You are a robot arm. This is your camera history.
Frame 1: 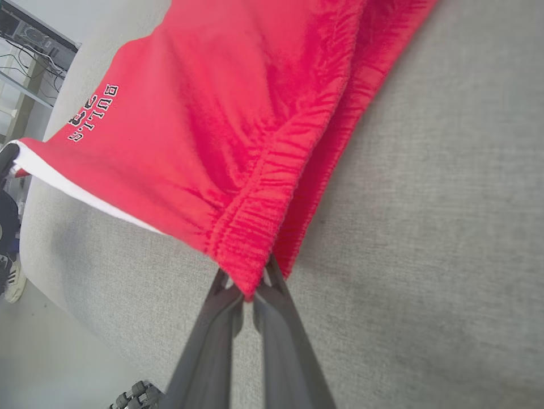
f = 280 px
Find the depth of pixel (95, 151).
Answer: Maybe 18.5 cm.
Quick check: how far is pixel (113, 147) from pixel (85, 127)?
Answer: Somewhere around 4.9 cm.
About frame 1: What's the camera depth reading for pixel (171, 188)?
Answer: Somewhere near 14.8 cm.
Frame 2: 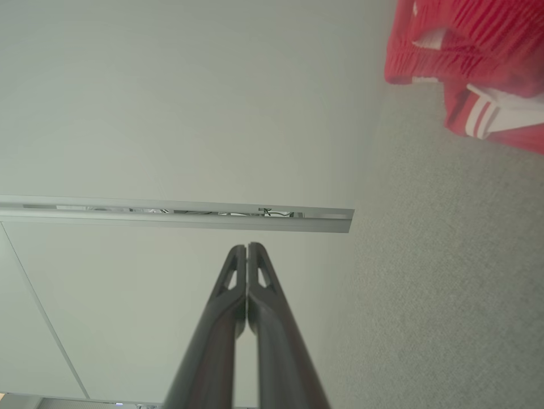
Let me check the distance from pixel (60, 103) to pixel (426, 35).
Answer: approx 51.3 cm
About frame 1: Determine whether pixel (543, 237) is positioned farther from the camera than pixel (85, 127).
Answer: no
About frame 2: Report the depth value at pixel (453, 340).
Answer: 21.0 cm or so.
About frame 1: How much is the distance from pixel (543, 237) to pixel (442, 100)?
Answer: Roughly 6.3 cm.
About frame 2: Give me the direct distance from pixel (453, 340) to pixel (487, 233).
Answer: My estimate is 8.3 cm.
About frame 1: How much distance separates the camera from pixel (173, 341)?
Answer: Its depth is about 18.0 cm.
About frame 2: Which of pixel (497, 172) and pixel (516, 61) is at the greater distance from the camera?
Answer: I think pixel (497, 172).
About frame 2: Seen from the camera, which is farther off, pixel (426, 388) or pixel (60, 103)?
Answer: pixel (60, 103)
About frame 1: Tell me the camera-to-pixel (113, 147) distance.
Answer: I'd estimate 18.2 cm.
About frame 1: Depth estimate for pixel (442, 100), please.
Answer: 12.3 cm from the camera.
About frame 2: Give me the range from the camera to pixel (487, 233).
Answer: Approximately 18.6 cm.
